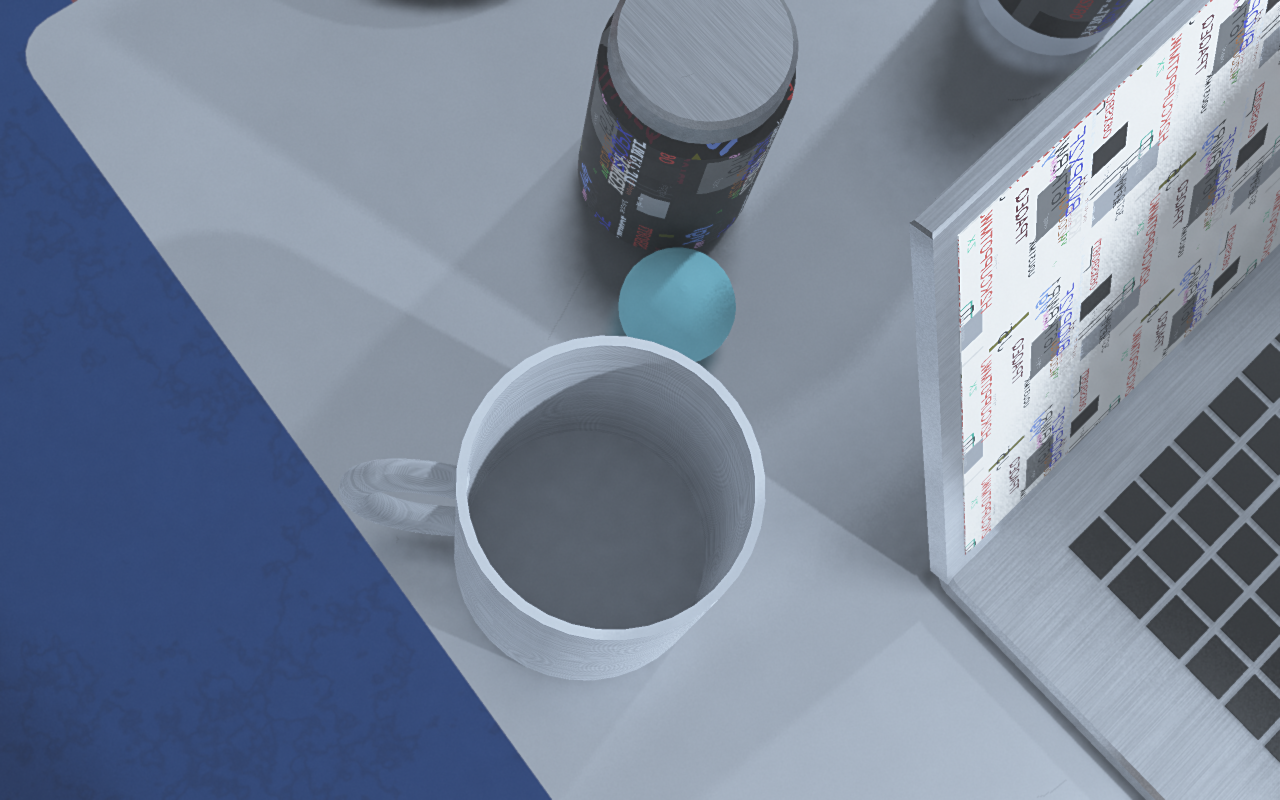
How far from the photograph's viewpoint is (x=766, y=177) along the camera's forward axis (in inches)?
27.11

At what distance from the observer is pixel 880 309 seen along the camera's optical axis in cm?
68.0

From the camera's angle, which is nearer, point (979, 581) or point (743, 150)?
point (743, 150)

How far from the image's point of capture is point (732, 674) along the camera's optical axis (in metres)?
0.642

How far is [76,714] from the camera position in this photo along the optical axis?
144.2cm

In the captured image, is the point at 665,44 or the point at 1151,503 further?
the point at 1151,503

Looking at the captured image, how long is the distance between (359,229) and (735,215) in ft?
0.443

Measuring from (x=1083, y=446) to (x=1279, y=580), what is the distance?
3.27 inches

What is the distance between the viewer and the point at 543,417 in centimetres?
62.1

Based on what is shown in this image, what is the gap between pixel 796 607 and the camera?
650mm

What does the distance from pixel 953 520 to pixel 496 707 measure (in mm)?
166

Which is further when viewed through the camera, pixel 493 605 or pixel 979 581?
pixel 979 581

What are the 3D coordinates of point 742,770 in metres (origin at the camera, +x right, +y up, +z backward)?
(0.035, -0.126, -0.634)

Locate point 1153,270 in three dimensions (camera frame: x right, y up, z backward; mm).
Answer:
(165, 42, -598)

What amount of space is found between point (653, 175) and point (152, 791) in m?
0.987

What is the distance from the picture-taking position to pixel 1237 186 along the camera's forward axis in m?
0.607

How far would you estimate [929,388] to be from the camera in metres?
0.535
